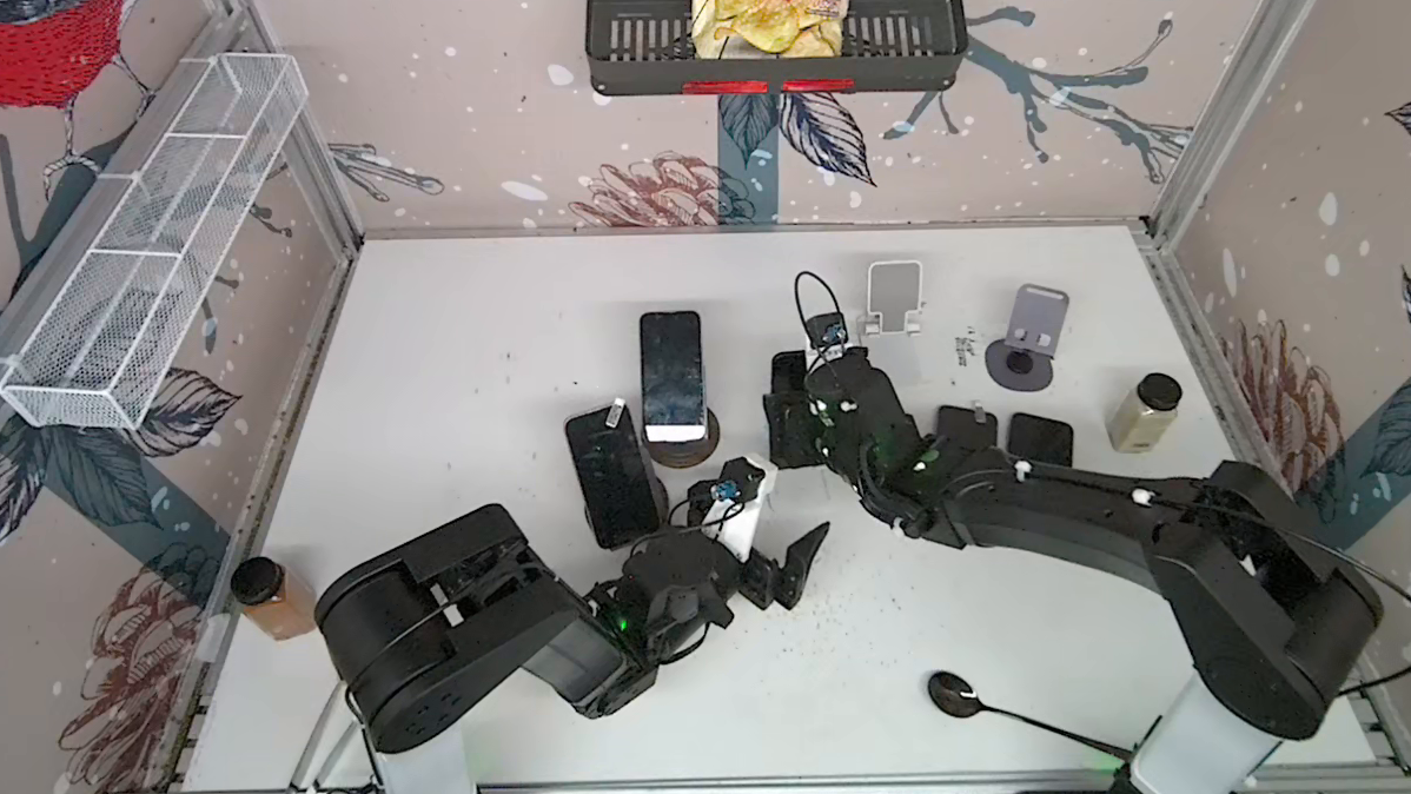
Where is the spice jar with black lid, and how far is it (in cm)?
(1144, 416), 94.5 cm
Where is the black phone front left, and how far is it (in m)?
(616, 484), 0.897 m
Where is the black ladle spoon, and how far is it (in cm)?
(953, 695), 81.2 cm
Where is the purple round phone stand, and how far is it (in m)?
(1037, 319), 1.025 m
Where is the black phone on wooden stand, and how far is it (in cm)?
(671, 343), 96.2 cm
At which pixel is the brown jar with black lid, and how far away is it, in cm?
(256, 587), 80.0 cm
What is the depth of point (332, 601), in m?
0.492
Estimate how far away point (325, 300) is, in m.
1.220
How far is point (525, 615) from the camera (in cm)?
49.4
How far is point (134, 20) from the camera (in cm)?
84.9
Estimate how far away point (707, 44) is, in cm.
90.2
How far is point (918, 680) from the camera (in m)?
0.838
